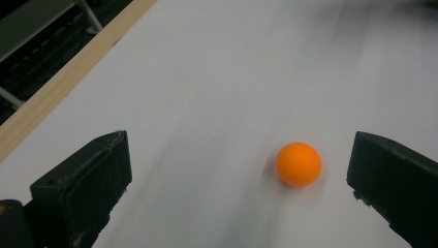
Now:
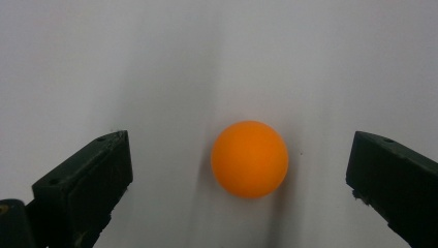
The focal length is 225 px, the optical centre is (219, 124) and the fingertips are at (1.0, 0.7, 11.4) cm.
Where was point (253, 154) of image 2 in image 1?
[301, 156]
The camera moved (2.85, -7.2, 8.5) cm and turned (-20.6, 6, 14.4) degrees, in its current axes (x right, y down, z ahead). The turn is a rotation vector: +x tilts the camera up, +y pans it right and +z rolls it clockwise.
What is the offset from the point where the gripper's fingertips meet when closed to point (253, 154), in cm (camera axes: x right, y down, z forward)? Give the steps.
Match in image 1: (301, 156)
Lens distortion: small
Without the rotation = (301, 156) rotated by (20.6, -6, -14.4) degrees = (272, 56)
Parallax in y = 56 - 154 = -98 px
Pixels from centre = 56 - 124 = -68 px
Depth = (focal length * move down - pixels from centre * move ahead) / parallax = (225 * (-7.2) - (-68) * 8.5) / (-98) = (-1620 - (-578)) / (-98) = -1042 / (-98) = 10.6 cm
Right of the camera = (x - centre x) * depth / focal length = (253 - 219) * 10.6 / 225 = 1.6 cm
Down from the camera = (y - centre y) * depth / focal length = (154 - 124) * 10.6 / 225 = 1.4 cm
Offset = (right, down, depth) - fingertips = (1.6, 1.4, 10.6) - (1.0, 0.7, 11.4) = (0.6, 0.7, -0.8) cm
Would the fingertips close on that exact spot? yes
